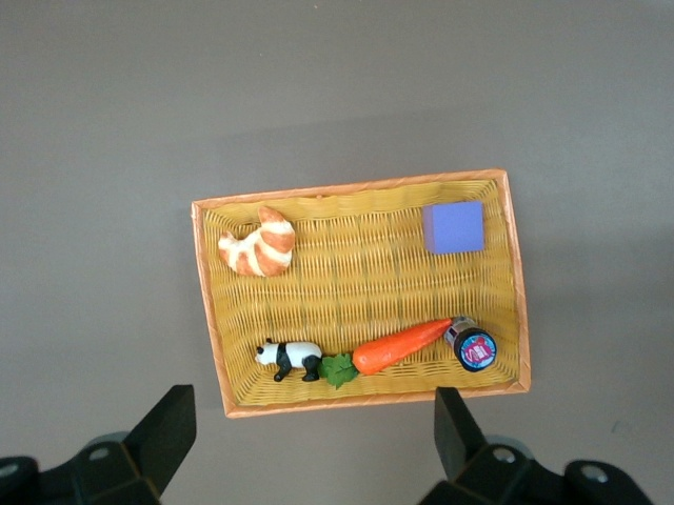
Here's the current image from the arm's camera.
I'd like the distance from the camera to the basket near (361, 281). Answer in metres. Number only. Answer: 0.567
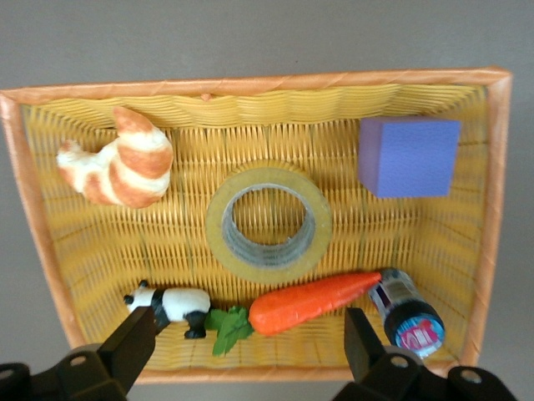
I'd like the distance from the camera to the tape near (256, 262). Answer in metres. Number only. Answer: 0.305
